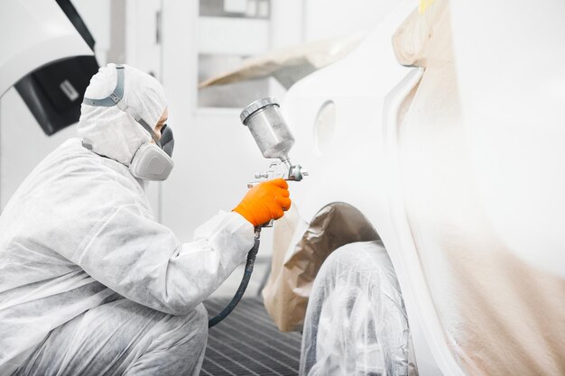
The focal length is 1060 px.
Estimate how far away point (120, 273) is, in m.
2.21
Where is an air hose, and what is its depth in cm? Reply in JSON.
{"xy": [241, 284], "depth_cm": 240.8}
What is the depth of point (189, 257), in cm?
223.9
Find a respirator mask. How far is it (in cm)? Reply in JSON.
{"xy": [146, 151], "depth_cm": 234.8}
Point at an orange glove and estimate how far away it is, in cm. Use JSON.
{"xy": [264, 202], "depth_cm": 230.3}
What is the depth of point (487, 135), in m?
1.82
